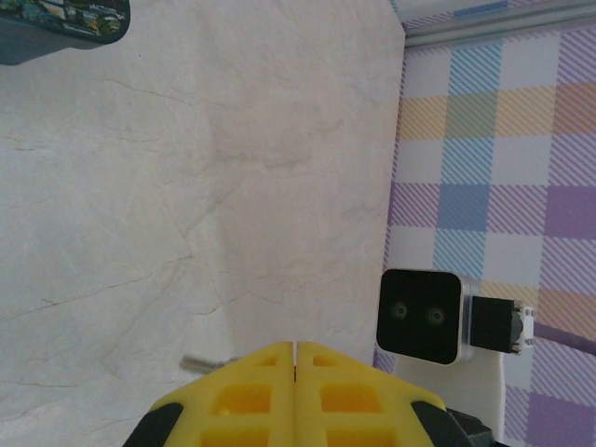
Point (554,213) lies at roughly 0.611 meters from the camera.
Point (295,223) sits 0.399 meters from the camera.
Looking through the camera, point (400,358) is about 0.189 meters away.
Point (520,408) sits 0.612 meters from the camera.
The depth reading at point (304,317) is 0.433 meters.
